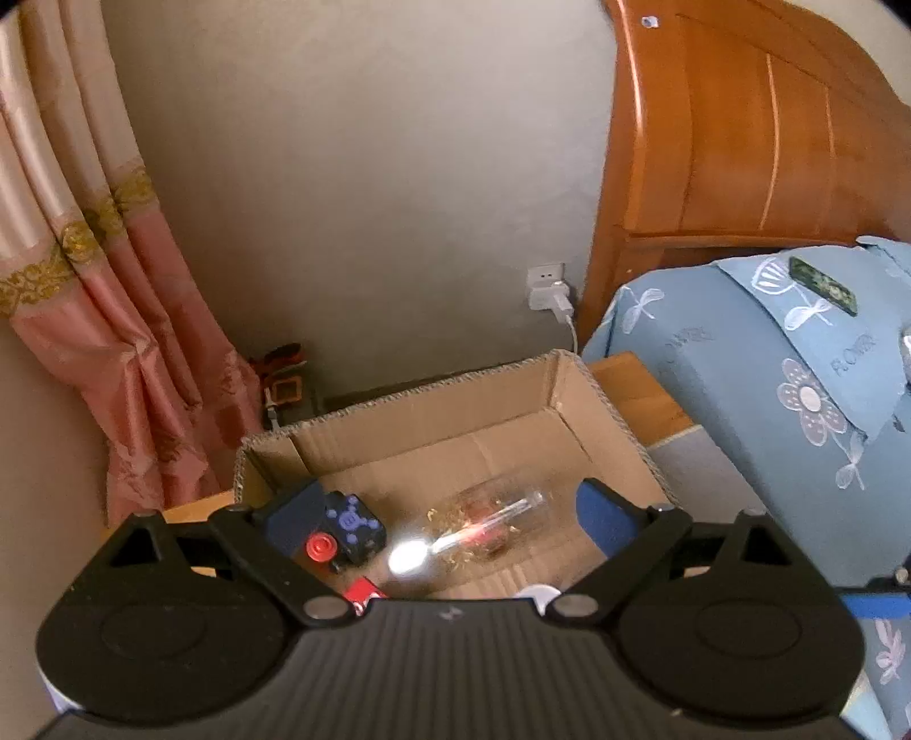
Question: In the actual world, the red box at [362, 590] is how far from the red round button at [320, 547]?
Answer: 40 mm

